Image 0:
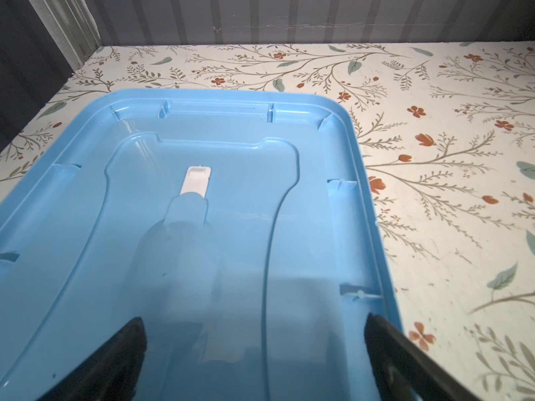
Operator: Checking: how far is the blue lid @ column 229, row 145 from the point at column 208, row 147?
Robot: The actual distance between the blue lid @ column 229, row 145 and the point at column 208, row 147 is close to 1.9 centimeters.
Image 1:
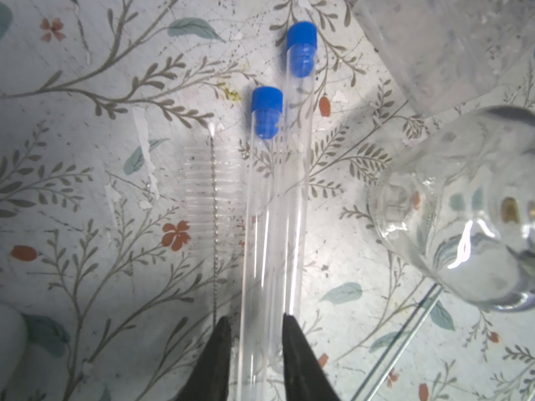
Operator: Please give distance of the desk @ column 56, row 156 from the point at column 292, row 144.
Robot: Between the desk @ column 56, row 156 and the point at column 292, row 144, the distance is 11.1 centimeters.
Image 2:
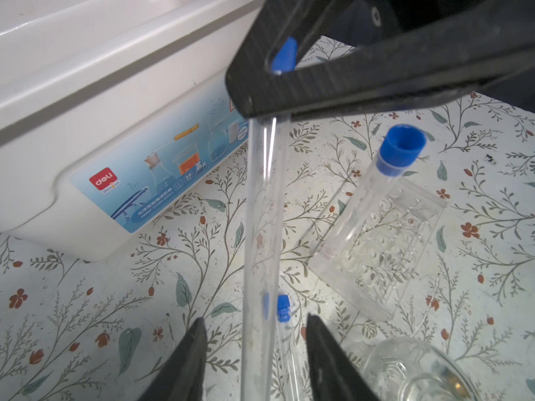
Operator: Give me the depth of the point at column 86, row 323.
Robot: The estimated depth of the point at column 86, row 323 from the camera is 20.2 centimeters.
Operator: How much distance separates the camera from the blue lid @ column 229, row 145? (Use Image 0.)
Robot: The distance between the camera and the blue lid @ column 229, row 145 comes out to 19.4 centimeters.
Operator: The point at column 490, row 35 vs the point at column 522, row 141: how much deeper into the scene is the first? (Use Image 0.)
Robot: Subtracting the depth of the point at column 522, row 141 from that of the point at column 490, row 35 gives 14.3 centimeters.
